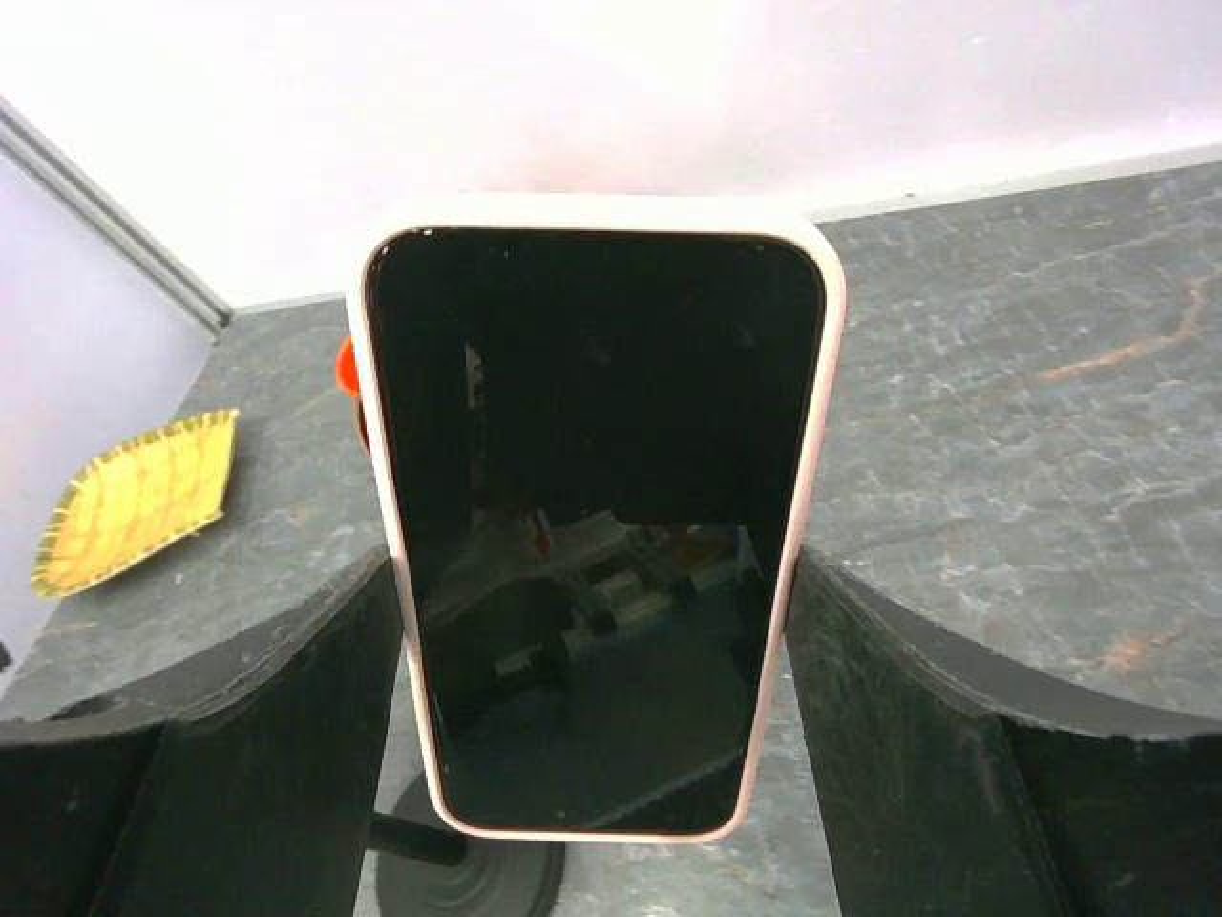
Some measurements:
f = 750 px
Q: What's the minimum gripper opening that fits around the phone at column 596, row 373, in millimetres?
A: 75 millimetres
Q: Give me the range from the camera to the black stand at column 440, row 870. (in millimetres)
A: 395 millimetres
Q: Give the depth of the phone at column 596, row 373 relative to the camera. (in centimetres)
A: 12 centimetres
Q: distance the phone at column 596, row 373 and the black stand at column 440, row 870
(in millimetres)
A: 370 millimetres
